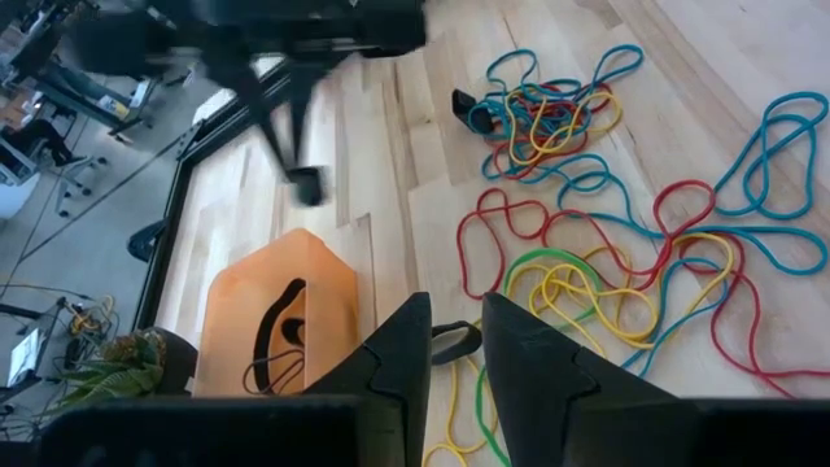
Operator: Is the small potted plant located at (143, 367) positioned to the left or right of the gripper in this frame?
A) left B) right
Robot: A)
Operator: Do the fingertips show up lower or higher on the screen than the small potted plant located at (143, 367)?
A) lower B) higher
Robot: B)
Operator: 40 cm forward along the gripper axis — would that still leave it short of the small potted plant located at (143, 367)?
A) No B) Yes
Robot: A)
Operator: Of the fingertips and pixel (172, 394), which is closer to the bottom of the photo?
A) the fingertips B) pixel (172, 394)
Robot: B)
